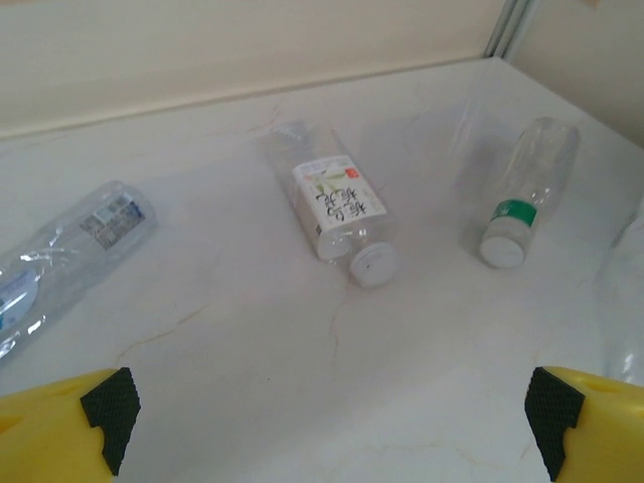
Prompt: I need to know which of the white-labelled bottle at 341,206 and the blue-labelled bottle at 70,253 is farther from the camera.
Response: the white-labelled bottle

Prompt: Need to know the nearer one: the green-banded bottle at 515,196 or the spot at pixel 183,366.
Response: the spot at pixel 183,366

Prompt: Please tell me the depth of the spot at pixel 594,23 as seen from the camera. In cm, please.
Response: around 60.7 cm

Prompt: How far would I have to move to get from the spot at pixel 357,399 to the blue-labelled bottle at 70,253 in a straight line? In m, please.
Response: around 0.228 m

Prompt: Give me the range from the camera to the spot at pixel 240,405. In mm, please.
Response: around 270 mm

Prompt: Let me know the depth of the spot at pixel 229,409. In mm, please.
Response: around 267 mm

